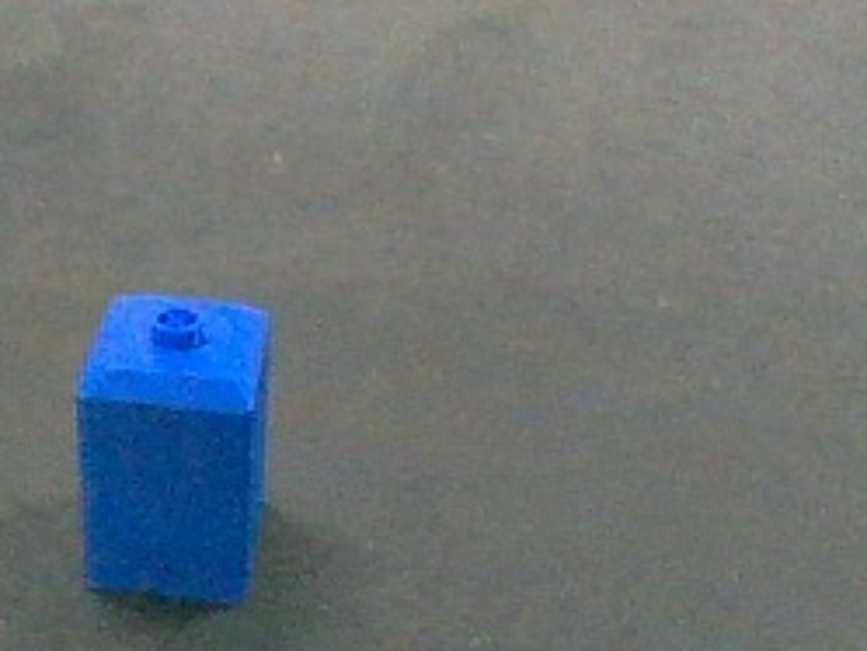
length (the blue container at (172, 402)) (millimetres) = 83
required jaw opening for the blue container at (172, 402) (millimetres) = 47
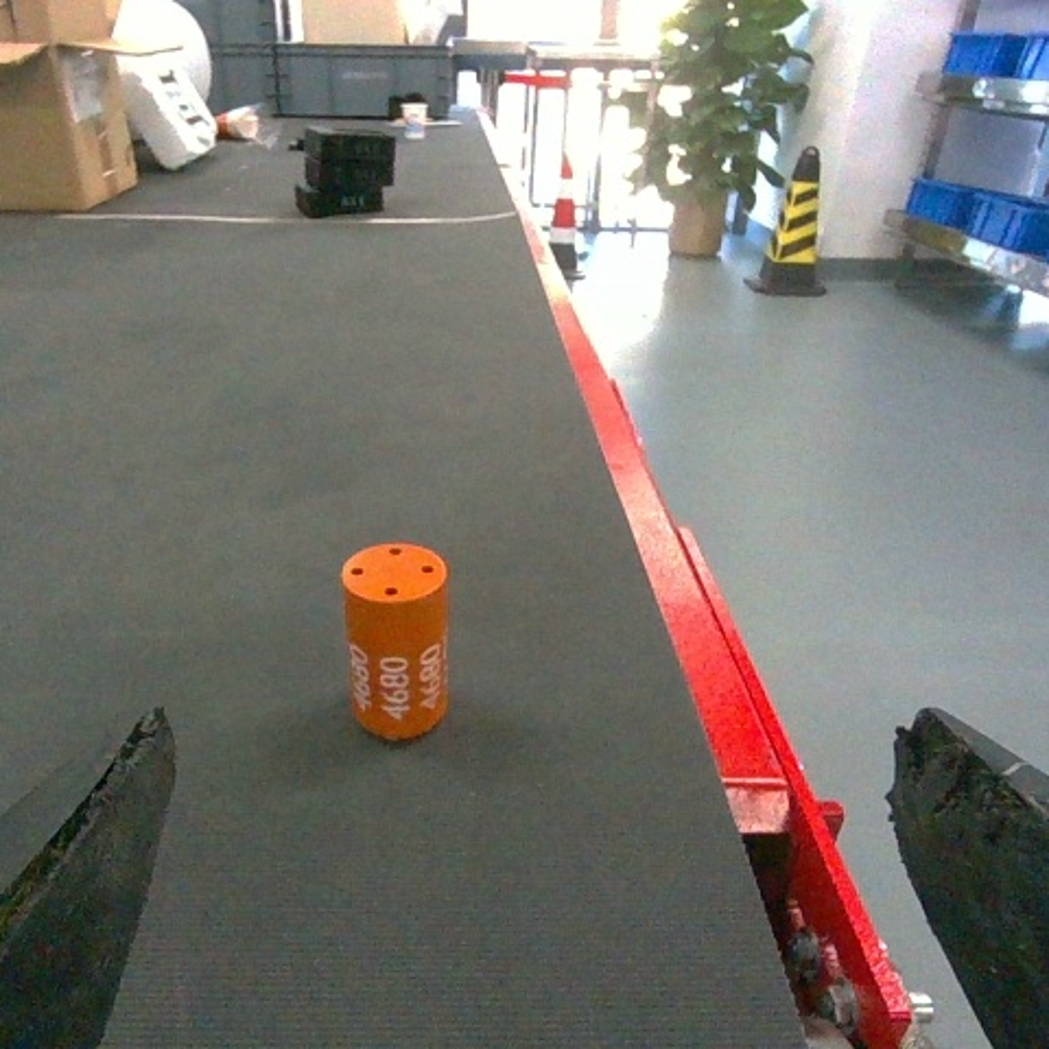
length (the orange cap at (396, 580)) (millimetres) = 86
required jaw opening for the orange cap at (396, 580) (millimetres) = 42
